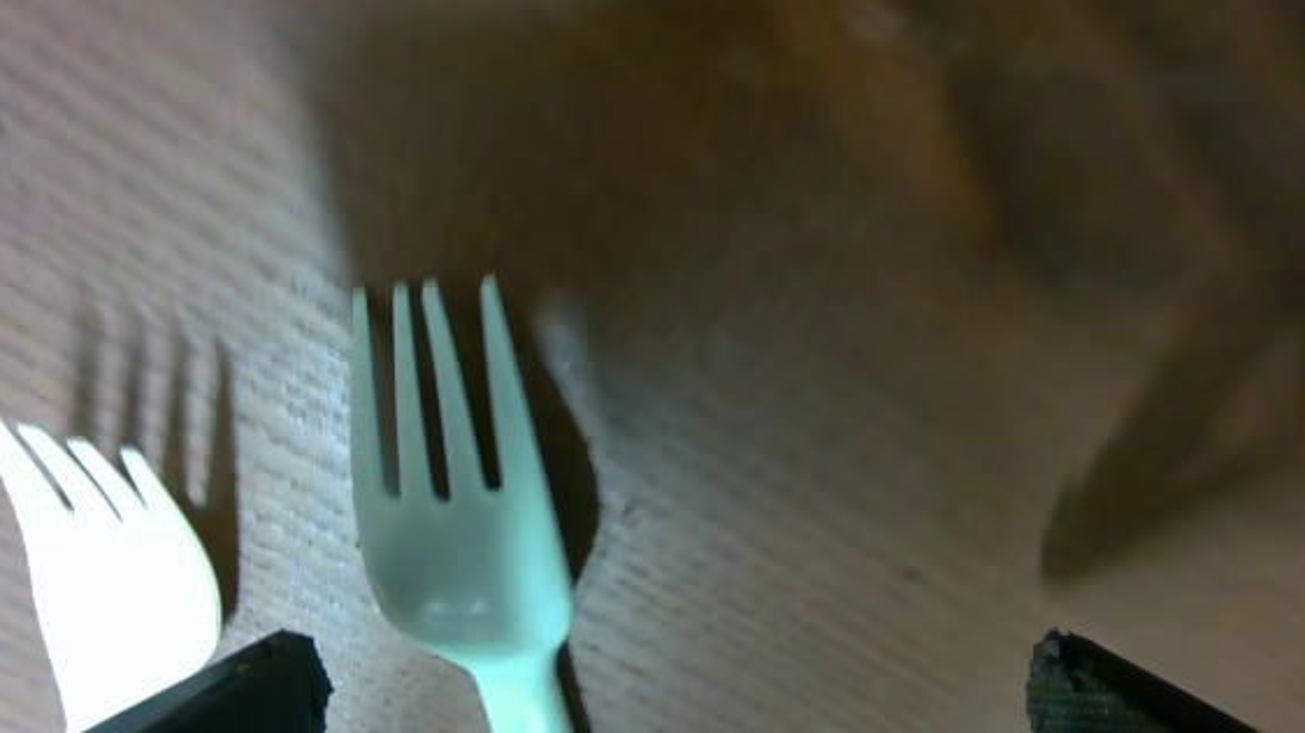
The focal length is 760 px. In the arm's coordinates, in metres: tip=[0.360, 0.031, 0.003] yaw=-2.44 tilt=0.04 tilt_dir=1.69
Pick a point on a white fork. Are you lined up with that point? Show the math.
White fork: pixel (463, 555)
Spot straight below the gripper: (664, 592)
Gap right in the picture ≈ -0.024 m
Gap up in the picture ≈ 0.015 m
Picture right, in the arm's axes = (cos(yaw), sin(yaw)) = (cos(-2.44), sin(-2.44)) = (-0.764, -0.645)
Picture up, in the arm's axes = (-sin(yaw), cos(yaw)) = (0.645, -0.764)
Move = gap right * picture right + gap up * picture up = -0.024 * (-0.764, -0.645) + 0.015 * (0.645, -0.764) = (0.028, 0.004) m
New position = tip + move = (0.360, 0.031) + (0.028, 0.004) = (0.388, 0.035) m
Distance to move = sqrt(0.028^2 + 0.004^2) = 0.028 m
Lined up (within 0.02 m)? 0.028 >= 0.02, so no
